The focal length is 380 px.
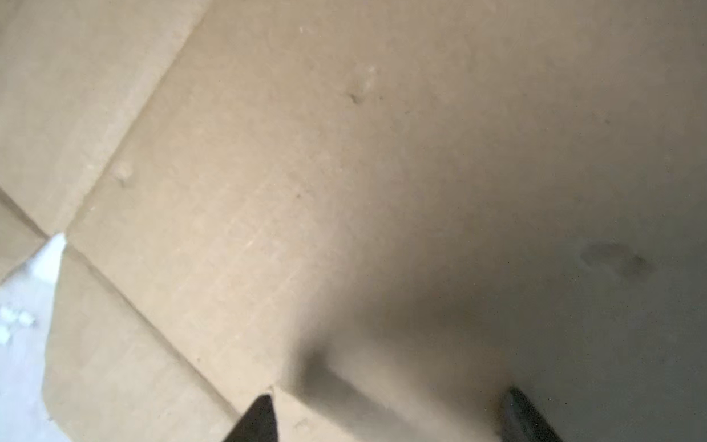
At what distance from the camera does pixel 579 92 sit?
0.08 metres

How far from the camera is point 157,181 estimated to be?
10.8 cm

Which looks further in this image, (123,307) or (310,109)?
(123,307)

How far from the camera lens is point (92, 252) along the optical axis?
0.395ft

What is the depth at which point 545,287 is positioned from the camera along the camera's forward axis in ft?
0.29

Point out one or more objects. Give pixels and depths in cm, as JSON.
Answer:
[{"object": "paper box", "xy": [417, 73], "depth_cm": 8.3}]

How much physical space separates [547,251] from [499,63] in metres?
0.04

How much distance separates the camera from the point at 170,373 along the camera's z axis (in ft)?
0.41

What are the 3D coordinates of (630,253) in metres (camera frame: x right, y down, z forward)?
(0.061, 0.007, 0.081)

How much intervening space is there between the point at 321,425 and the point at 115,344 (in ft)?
0.22

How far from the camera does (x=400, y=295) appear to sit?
9.9 centimetres

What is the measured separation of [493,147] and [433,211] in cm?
1.9

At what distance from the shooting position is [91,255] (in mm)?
121

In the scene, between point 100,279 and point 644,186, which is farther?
point 100,279

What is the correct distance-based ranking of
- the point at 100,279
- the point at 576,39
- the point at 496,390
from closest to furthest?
the point at 576,39 < the point at 496,390 < the point at 100,279

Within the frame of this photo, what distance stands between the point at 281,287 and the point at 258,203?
0.072ft

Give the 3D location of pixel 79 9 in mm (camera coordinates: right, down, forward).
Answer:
(-69, -51, 101)

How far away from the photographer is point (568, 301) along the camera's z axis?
8.8cm
